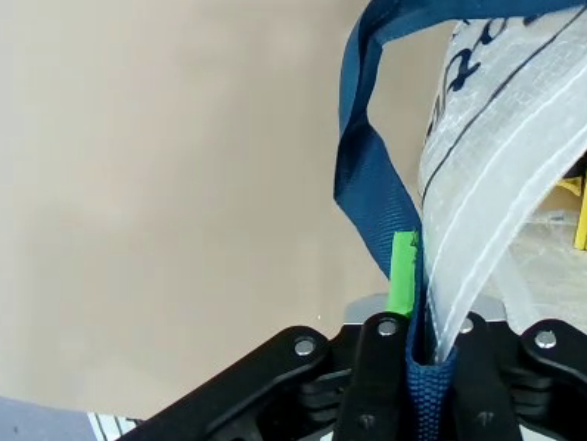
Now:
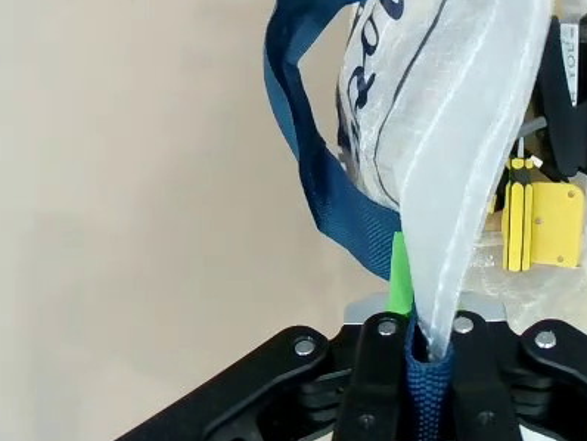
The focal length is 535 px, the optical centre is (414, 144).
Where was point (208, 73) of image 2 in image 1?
[318, 18]
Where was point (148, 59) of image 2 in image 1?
out of view
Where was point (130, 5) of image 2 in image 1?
out of view
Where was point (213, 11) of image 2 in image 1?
out of view
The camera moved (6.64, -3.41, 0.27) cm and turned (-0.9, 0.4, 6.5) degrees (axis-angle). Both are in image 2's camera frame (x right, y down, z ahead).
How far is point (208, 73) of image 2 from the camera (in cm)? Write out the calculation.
Same point in image 1: (318, 18)
Lens distortion: too large to triangulate
Depth by eye ≈ 35.8 cm
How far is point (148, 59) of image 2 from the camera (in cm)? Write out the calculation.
Same point in image 1: out of view, so can't triangulate
Depth by eye ≈ 35.0 cm
